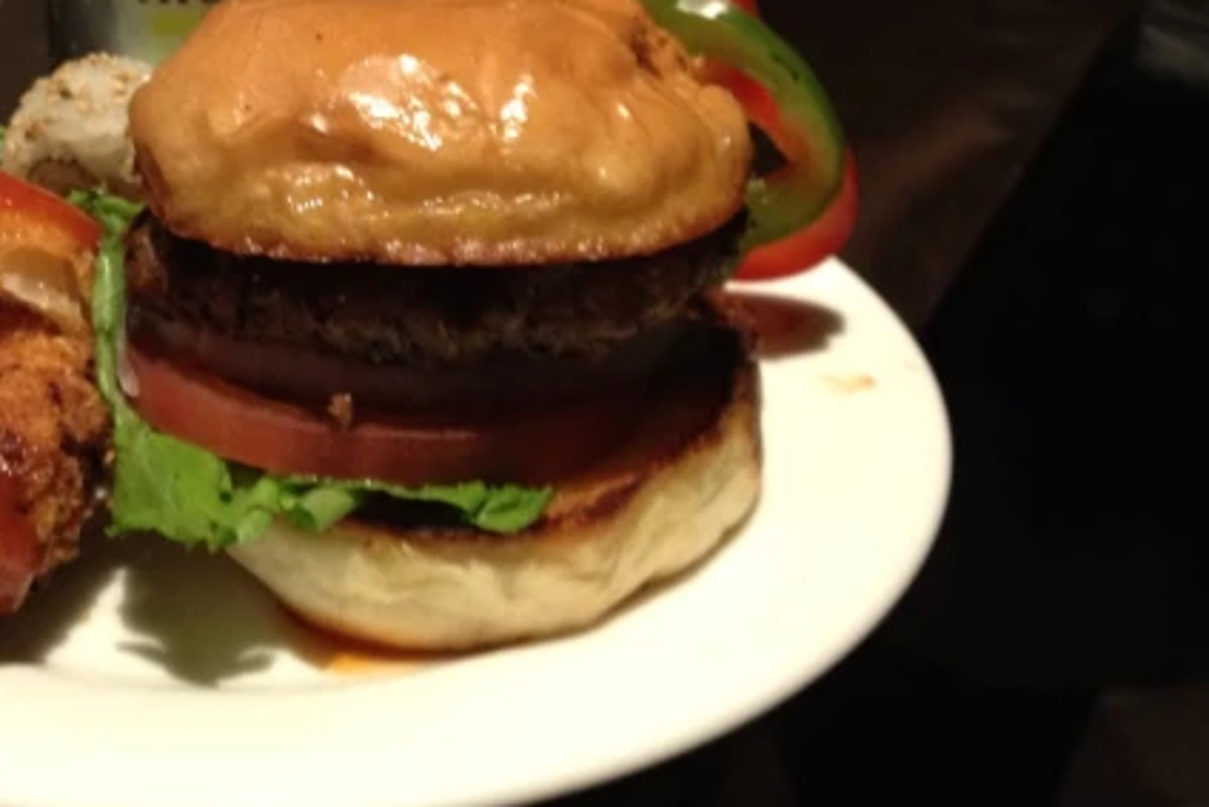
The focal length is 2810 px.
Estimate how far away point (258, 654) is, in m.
0.45
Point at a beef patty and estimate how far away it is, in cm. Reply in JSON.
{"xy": [426, 300], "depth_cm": 44.6}
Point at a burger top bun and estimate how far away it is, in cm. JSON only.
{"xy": [437, 126], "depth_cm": 44.2}
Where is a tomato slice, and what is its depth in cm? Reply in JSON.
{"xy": [374, 440], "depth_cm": 45.0}
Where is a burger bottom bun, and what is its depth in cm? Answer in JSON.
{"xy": [551, 554], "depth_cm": 43.7}
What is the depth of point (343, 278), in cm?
44.8
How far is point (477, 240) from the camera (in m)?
0.44
